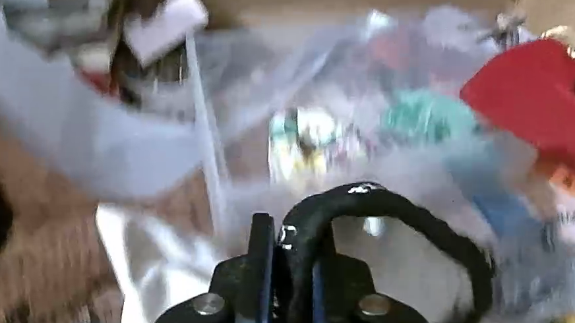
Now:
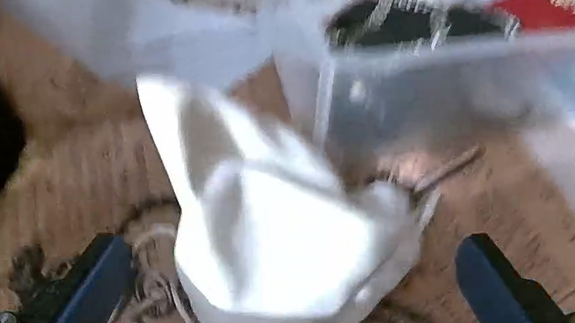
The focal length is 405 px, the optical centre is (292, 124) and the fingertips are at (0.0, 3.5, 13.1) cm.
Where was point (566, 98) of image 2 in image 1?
[460, 191]
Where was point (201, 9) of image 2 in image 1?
[150, 119]
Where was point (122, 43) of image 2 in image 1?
[87, 149]
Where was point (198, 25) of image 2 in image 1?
[148, 132]
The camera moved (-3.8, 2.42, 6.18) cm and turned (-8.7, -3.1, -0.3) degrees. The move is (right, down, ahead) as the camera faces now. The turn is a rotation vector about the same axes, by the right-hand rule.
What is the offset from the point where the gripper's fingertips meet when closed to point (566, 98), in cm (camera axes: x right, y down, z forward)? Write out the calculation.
Same point in image 1: (460, 191)
Lens distortion: too large to triangulate
Depth by eye: about 20.3 cm
Right of the camera: about 16.5 cm
Down from the camera: about -1.5 cm
From the fingertips = (right, down, depth) - fingertips = (16.5, -1.5, 20.3) - (0.0, 3.5, 13.1) = (16.5, -5.0, 7.2) cm
If I closed now, would that point be between the fingertips? no
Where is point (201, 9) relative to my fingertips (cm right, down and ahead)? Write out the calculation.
Same point in image 1: (150, 119)
Lens distortion: too large to triangulate
Depth by eye: about 27.4 cm
Right of the camera: about -6.5 cm
Down from the camera: about -8.1 cm
From the fingertips = (right, down, depth) - fingertips = (-6.5, -8.1, 27.4) - (0.0, 3.5, 13.1) = (-6.5, -11.6, 14.3) cm
If I closed now, would that point be between the fingertips? no
